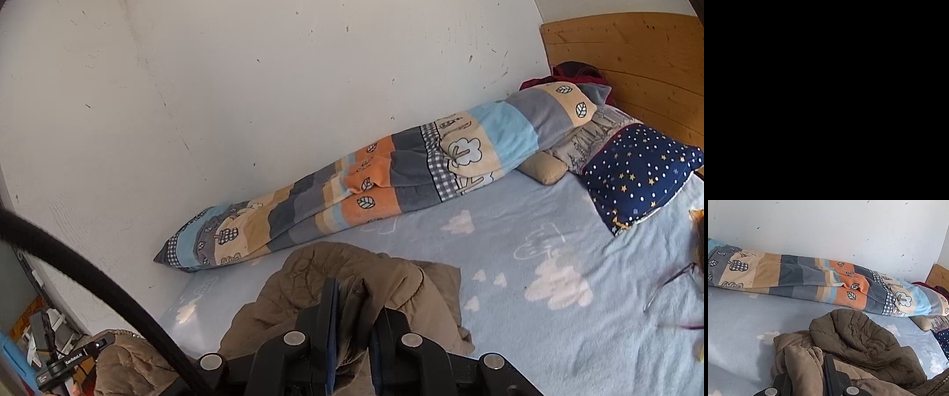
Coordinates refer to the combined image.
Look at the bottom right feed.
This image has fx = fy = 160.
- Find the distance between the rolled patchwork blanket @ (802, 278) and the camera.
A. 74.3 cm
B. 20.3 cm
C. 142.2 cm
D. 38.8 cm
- A. 74.3 cm
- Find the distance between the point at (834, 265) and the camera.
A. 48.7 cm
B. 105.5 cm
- B. 105.5 cm
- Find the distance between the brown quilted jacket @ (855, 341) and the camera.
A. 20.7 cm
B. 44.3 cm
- B. 44.3 cm
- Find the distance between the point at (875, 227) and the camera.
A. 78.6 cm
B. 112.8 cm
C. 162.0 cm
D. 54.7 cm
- B. 112.8 cm
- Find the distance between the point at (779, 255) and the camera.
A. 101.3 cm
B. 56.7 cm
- A. 101.3 cm
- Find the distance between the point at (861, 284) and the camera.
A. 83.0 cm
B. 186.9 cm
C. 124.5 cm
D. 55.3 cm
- A. 83.0 cm
